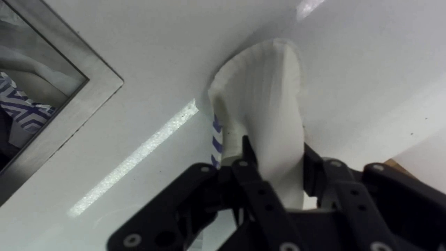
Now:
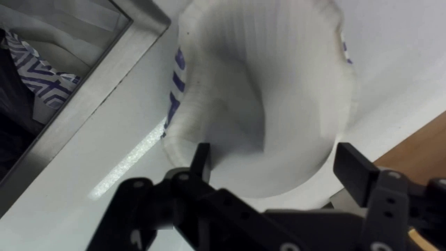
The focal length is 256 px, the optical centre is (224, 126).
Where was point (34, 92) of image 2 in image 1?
[12, 116]
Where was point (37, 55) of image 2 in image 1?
[15, 86]
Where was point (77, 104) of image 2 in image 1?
[37, 148]
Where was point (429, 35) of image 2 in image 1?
[355, 103]
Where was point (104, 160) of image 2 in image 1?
[62, 199]
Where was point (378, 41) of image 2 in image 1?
[310, 106]
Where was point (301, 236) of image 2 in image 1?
on the gripper
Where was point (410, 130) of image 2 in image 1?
hidden
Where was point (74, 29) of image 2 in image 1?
[54, 61]
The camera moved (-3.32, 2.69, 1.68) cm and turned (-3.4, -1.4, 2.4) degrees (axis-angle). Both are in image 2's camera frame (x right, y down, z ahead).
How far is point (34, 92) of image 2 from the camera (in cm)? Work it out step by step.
Match in image 1: (12, 116)
Lens distortion: small
Corrected for the turn = (12, 116) rotated by (3.4, 1.4, -2.4) degrees = (21, 110)
Shift in y = 110 − 92 = 18 px
Pixels from centre = 110 − 126 = -16 px
Depth = (focal length × move down − pixels from centre × move ahead) / shift = (256 × 2.69 − (-16) × 1.68) / 18 = (688.64 − (-26.88)) / 18 = 715.52 / 18 = 39.8 cm
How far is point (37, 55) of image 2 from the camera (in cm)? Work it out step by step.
Match in image 1: (15, 86)
Lens distortion: small
Corrected for the turn = (15, 86) rotated by (3.4, 1.4, -2.4) degrees = (21, 80)
Shift in y = 80 − 55 = 25 px
Pixels from centre = 80 − 126 = -46 px
Depth = (focal length × move down − pixels from centre × move ahead) / shift = (256 × 2.69 − (-46) × 1.68) / 25 = (688.64 − (-77.28)) / 25 = 765.92 / 25 = 30.6 cm
